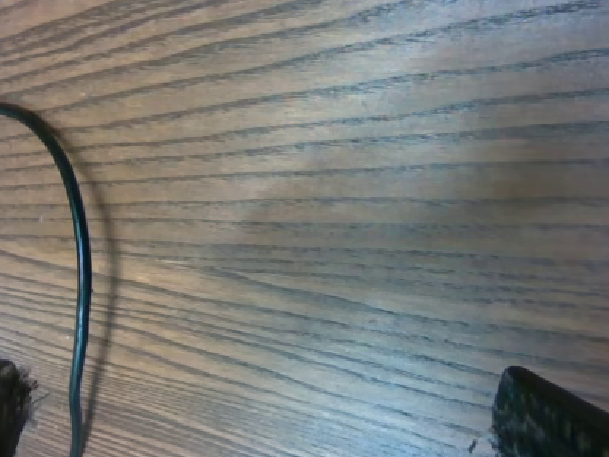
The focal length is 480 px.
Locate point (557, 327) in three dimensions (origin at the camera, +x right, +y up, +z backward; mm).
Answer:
(73, -29, -144)

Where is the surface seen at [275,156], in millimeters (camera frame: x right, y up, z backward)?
(-10, 24, -158)

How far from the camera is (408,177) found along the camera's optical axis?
0.481 ft

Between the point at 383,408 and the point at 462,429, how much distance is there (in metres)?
0.026

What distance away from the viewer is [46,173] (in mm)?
192

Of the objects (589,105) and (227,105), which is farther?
(227,105)

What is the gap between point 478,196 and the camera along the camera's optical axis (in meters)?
0.142

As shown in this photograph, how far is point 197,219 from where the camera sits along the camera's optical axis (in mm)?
174

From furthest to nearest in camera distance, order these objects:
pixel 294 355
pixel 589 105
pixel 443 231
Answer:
pixel 294 355, pixel 443 231, pixel 589 105

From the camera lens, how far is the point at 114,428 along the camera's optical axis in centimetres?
21.8

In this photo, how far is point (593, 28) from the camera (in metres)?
0.123

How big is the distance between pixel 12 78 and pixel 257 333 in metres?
0.145

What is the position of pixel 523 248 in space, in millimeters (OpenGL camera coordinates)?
(63, -6, -142)

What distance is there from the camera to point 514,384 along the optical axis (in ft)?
0.301

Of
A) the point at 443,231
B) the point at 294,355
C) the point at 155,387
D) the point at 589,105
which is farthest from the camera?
the point at 155,387

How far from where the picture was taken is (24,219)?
203mm

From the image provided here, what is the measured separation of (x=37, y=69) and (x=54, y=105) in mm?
16

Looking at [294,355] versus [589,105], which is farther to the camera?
[294,355]

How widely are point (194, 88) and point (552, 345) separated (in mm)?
139

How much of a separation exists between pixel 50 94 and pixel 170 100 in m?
0.057

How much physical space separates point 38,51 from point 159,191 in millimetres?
75

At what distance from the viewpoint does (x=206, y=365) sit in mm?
190
